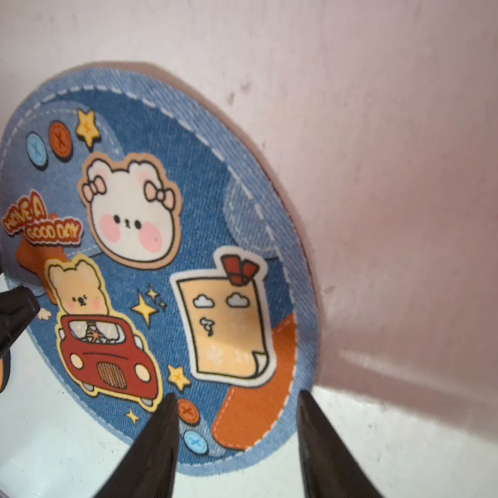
To grasp the coaster at x=146, y=235, the jaws have to slide left.
In the plane perpendicular to the gripper's axis, the tool must move to align with the red bow at x=240, y=270 by 1 mm left and 35 mm up.
The forward offset of the coaster at x=146, y=235 from the gripper's fingertips along the approach axis is 43 mm.
The forward distance from the fingertips along the approach axis to the red bow at x=240, y=270 is 26 mm.
Per the wrist feed, pointing the jaws at the coaster at x=146, y=235 needs a move up.
